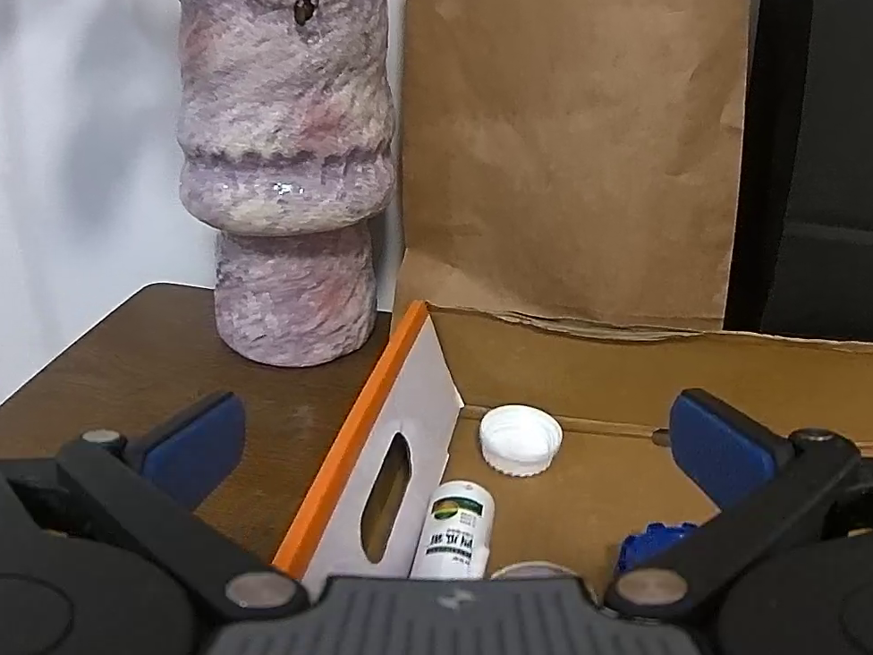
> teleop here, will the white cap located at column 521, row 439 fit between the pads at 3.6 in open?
yes
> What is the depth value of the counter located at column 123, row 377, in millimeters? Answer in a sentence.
The camera is separated from the counter located at column 123, row 377 by 381 mm.
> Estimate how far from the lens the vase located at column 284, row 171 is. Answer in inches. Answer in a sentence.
Looking through the camera, the vase located at column 284, row 171 is about 13.8 in away.
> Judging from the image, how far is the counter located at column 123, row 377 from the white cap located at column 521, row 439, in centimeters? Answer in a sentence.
A string stretched from the counter located at column 123, row 377 to the white cap located at column 521, row 439 would measure 25.1 cm.
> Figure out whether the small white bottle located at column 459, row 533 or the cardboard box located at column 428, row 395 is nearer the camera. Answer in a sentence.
Of the cardboard box located at column 428, row 395 and the small white bottle located at column 459, row 533, the one in front from the camera's view is the small white bottle.
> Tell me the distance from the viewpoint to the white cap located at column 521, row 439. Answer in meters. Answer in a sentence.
In this image, the depth of the white cap located at column 521, row 439 is roughly 0.325 m.
